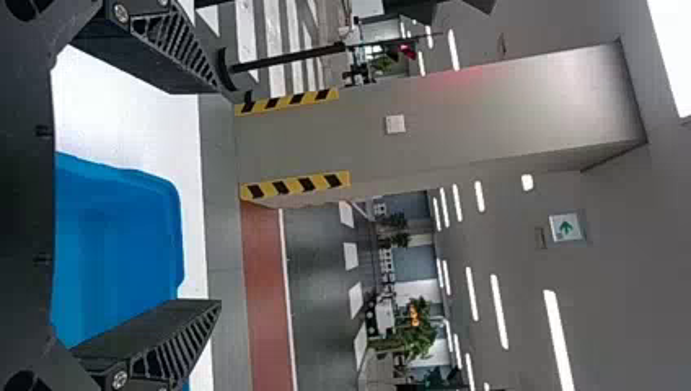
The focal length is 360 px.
**Question:** I'd like to know which is nearer the camera: pixel [256, 118] or pixel [219, 292].
**Answer:** Pixel [219, 292] is closer to the camera.

**Question:** Looking at this photo, what's the depth of pixel [251, 46]?
**Answer:** Roughly 3.2 m from the viewpoint.

**Question:** which one is more distant pixel [299, 35] or pixel [264, 175]
**Answer:** Pixel [299, 35] is farther.

**Question:** Work out how far pixel [256, 118] is from pixel [427, 162].
**Answer:** That's roughly 1.3 m.

**Question:** distance from pixel [251, 46] to pixel [299, 35]?
**Answer:** Around 2.3 m.

**Question:** Estimate depth: pixel [427, 162].
**Answer:** Depth: 2.4 m.

